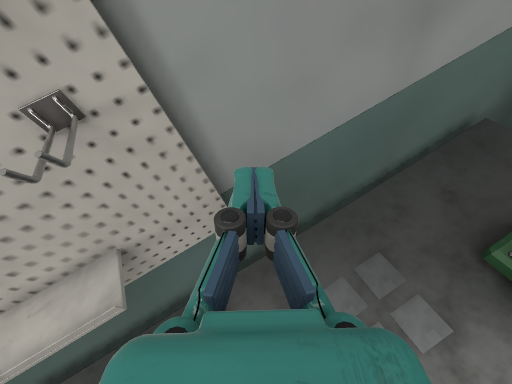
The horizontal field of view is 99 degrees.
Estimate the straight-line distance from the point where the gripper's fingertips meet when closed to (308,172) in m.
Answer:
0.380

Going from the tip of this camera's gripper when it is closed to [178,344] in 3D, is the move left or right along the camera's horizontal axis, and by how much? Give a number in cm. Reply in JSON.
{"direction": "left", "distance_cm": 1.6}

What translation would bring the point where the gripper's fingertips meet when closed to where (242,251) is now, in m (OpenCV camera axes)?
(-0.005, 0.028, -0.028)

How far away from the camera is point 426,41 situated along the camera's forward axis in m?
0.391

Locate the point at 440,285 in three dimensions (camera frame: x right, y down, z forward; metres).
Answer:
(0.413, 0.209, 0.491)

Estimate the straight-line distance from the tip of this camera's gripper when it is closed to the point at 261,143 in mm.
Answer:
249

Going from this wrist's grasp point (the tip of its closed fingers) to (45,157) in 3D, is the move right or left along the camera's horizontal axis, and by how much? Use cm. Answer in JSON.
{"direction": "left", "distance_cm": 12.9}

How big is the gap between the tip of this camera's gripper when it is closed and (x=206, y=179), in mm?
216

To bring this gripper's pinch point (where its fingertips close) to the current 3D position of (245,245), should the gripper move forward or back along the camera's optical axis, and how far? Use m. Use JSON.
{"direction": "back", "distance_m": 0.027}

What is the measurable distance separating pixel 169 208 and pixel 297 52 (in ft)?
0.946

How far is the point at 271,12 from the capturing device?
0.245 meters

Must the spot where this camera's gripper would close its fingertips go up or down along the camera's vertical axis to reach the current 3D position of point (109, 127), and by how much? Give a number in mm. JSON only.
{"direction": "up", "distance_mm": 68}

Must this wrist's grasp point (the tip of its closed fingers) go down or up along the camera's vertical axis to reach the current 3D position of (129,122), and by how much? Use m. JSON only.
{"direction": "up", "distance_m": 0.075}

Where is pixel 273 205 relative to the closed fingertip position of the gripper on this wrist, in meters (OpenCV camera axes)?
(0.010, 0.005, -0.027)

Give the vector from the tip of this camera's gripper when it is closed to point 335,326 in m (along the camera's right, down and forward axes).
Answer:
(0.024, 0.037, -0.073)

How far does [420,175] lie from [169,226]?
0.699 metres

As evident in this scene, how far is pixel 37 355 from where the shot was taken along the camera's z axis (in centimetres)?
27.0

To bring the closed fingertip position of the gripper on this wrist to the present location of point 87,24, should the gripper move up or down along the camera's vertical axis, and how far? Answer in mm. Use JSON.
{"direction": "up", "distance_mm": 132}

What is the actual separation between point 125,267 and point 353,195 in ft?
2.110

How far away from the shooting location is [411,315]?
471mm
